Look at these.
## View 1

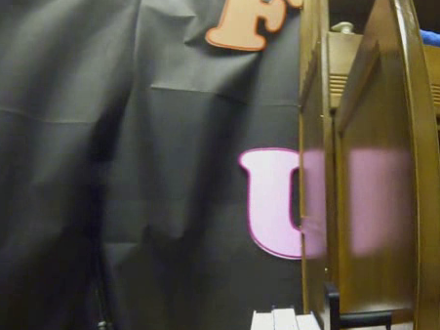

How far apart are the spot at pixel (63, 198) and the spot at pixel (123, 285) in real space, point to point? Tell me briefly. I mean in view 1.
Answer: Just about 0.21 meters.
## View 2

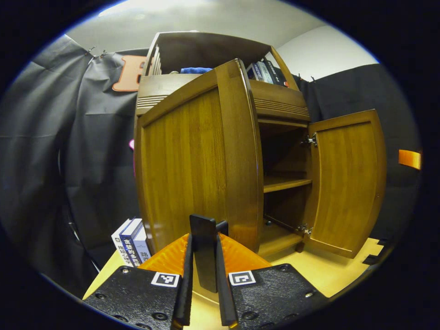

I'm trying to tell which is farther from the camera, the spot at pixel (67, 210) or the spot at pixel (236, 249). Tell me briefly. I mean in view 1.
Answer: The spot at pixel (236, 249) is the farther one.
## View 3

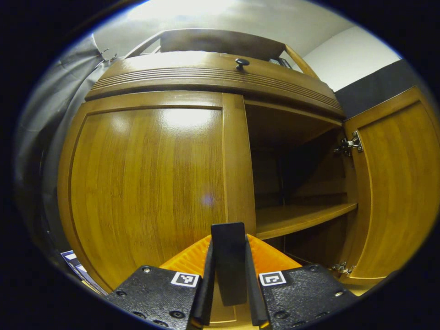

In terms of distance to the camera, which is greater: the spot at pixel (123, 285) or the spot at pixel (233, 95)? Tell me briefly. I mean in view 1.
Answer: The spot at pixel (233, 95) is the more distant one.
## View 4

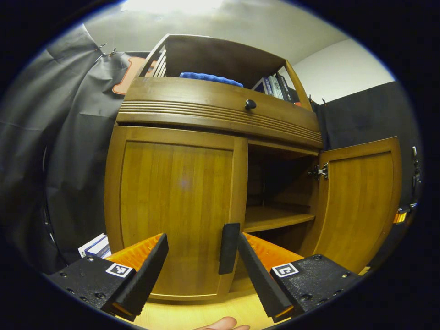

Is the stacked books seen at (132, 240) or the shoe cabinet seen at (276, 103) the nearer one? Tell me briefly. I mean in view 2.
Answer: Going with the stacked books.
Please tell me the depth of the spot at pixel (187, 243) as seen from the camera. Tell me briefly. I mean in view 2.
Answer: Maybe 0.11 meters.
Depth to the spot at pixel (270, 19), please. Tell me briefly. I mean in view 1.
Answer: Looks like 0.78 meters.
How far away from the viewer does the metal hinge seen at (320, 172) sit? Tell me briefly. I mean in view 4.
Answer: Roughly 0.36 meters from the viewpoint.
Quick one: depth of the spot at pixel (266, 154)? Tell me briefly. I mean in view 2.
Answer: It's about 0.71 meters away.
